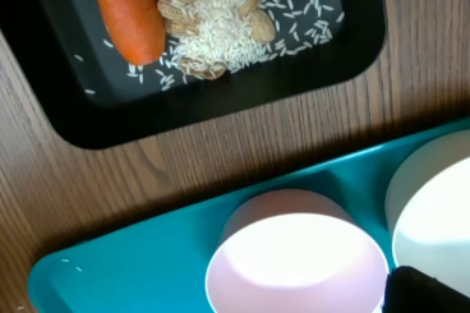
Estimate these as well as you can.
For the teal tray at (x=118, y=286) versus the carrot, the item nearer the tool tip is the carrot.
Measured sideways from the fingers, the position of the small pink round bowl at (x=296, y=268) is 8.4 centimetres to the right.
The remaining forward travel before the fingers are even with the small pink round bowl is 17.3 centimetres.
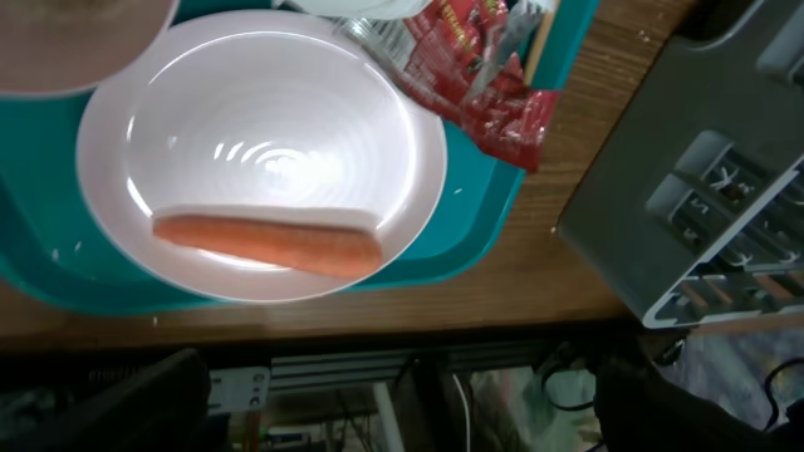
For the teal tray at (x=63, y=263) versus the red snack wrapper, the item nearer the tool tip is the red snack wrapper.
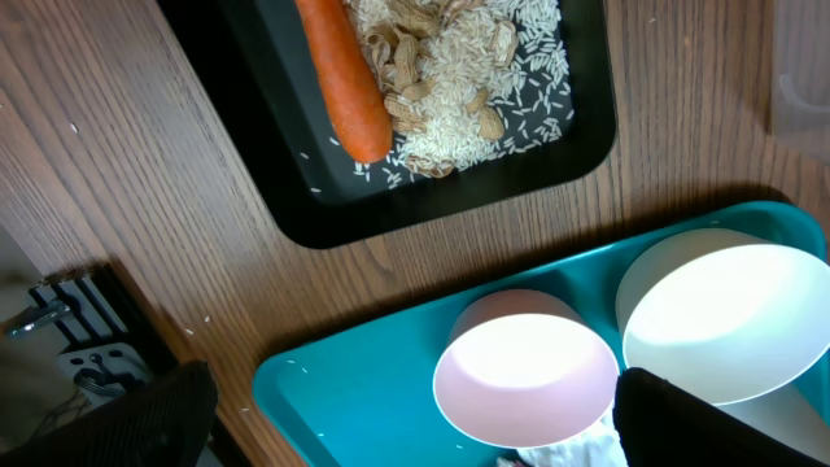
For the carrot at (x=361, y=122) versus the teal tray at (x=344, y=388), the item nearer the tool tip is the carrot.
